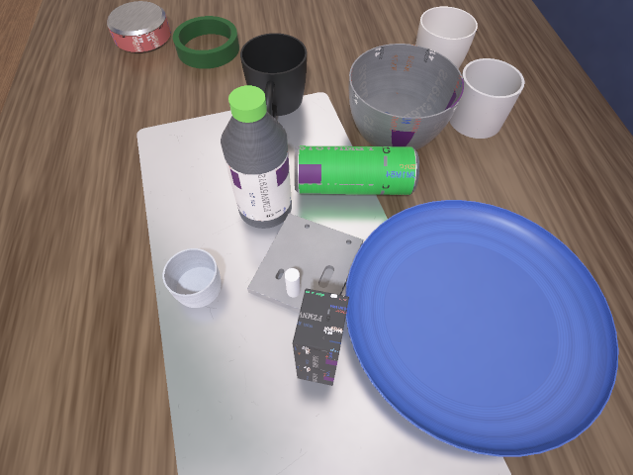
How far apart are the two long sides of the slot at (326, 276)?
1.0 centimeters
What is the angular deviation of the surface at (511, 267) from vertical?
89 deg
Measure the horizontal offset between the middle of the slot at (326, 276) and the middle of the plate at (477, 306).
14.4 centimeters
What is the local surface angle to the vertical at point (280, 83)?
2 deg
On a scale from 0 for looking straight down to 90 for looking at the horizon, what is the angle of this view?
31 deg
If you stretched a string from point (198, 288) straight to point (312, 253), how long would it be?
12.0 centimeters
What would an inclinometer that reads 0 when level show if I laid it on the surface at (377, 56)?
87 deg
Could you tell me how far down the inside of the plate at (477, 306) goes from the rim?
2.3 centimeters
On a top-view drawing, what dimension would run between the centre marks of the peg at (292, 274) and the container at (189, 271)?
9.7 centimeters
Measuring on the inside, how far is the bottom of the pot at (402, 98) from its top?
6.3 centimeters
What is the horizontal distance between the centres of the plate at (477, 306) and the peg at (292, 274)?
17.2 centimeters
